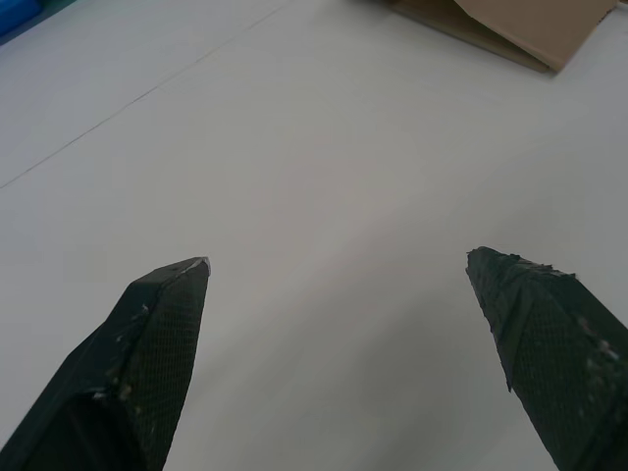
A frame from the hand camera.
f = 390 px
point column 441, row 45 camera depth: 24.3 cm
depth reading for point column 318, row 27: 28.7 cm
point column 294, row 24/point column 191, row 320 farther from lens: point column 294, row 24
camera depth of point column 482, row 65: 22.5 cm
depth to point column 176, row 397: 7.5 cm
